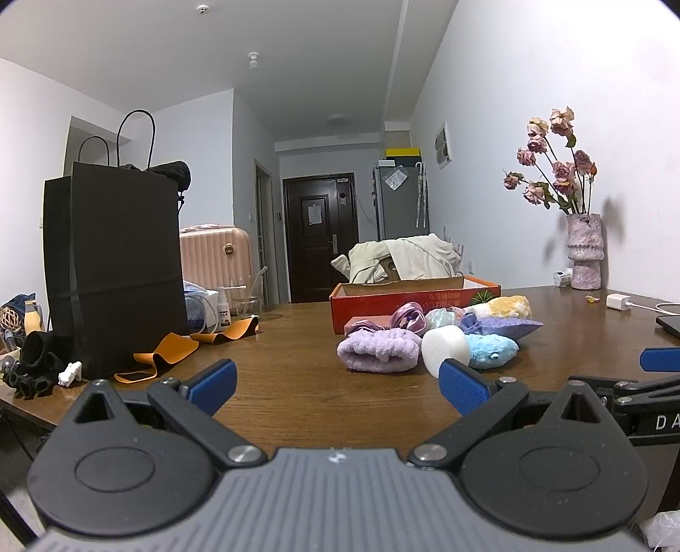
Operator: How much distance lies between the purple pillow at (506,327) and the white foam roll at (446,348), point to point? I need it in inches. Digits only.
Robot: 5.2
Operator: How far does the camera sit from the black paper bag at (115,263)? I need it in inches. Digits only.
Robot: 15.7
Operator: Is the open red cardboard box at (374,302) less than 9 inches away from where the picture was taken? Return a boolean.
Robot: False
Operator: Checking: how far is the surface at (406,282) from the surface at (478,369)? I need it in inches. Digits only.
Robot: 17.7
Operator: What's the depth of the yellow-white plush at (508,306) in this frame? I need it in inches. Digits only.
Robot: 17.9
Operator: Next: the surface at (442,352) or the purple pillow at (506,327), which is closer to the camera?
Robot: surface at (442,352)
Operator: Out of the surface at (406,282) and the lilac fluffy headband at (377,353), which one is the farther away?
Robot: surface at (406,282)
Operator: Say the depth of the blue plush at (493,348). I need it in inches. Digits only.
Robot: 13.6
